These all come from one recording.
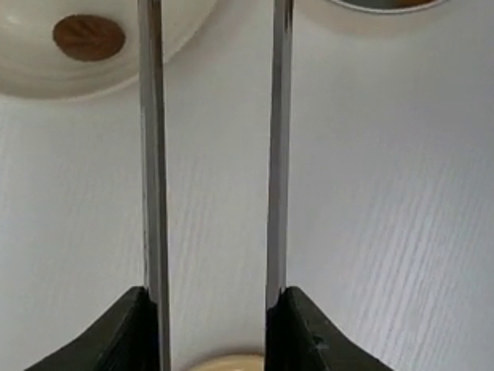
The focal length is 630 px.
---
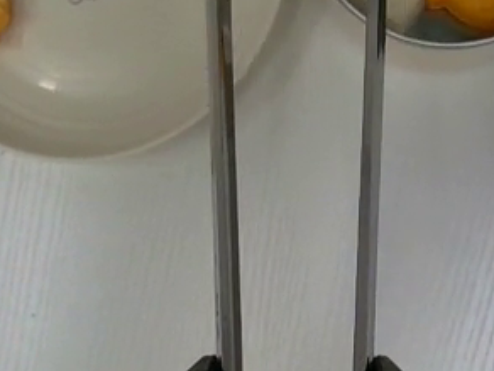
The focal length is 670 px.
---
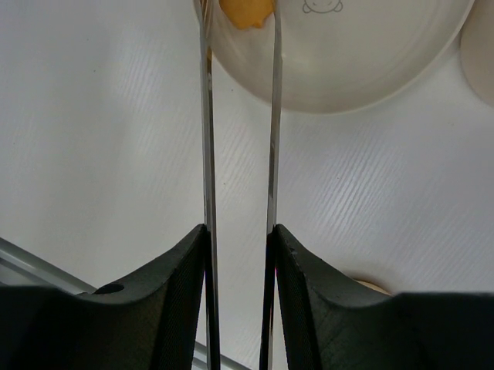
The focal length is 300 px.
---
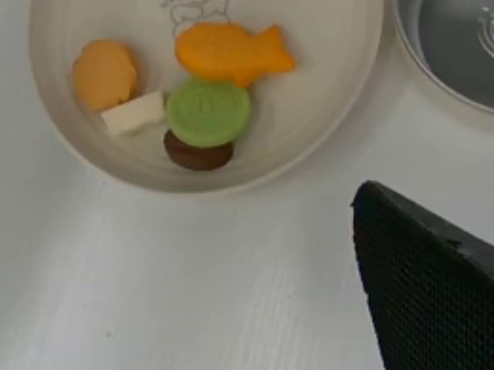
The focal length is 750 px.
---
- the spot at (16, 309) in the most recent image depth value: 42.5 cm
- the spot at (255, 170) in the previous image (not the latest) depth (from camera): 27.2 cm
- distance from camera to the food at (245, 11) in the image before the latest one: 22.2 cm
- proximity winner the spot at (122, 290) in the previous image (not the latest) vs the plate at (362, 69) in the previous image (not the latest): the spot at (122, 290) in the previous image (not the latest)
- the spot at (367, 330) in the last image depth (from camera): 38.3 cm
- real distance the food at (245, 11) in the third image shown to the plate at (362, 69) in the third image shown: 10.1 cm
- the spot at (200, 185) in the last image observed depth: 39.3 cm
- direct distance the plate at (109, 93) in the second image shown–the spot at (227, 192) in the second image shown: 7.3 cm
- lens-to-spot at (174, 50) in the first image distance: 31.1 cm
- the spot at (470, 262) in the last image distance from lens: 10.9 cm
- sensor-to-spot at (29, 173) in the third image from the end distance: 34.5 cm
